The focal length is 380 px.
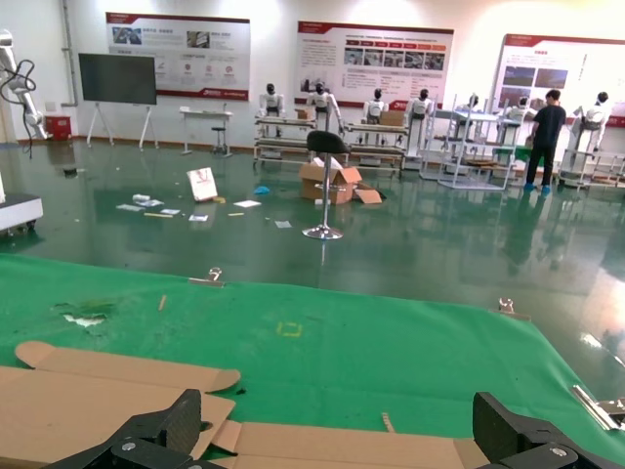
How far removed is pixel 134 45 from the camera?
5.350 m

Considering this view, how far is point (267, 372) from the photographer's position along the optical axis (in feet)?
1.720

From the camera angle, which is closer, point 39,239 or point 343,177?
point 39,239

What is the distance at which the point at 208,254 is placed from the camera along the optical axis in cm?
276.4

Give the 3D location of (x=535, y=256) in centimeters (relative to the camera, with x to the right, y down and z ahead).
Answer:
(168.8, 14.9, 290.1)

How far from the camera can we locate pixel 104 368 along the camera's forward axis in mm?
500

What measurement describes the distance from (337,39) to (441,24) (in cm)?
132.6

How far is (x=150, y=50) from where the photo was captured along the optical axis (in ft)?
17.565

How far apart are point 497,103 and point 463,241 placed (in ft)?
8.997

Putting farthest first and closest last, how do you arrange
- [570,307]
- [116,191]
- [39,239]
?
[116,191]
[39,239]
[570,307]

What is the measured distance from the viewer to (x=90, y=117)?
18.722 feet

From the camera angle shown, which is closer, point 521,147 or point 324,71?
point 521,147

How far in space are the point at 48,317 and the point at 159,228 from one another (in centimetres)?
271.1

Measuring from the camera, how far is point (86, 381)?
47.0 cm

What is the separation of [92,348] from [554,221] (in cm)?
419.2

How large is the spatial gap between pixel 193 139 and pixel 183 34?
141.7 cm

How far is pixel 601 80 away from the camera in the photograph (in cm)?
458.4

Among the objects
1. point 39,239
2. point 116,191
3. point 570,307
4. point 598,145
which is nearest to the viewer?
point 570,307

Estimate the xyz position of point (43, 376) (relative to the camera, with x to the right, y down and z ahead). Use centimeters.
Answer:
(-33.9, 17.5, 47.3)

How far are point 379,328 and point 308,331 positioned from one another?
123 millimetres

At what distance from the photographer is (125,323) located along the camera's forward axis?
1.995 ft

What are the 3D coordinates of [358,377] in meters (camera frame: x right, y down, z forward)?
(0.061, 0.194, 0.526)
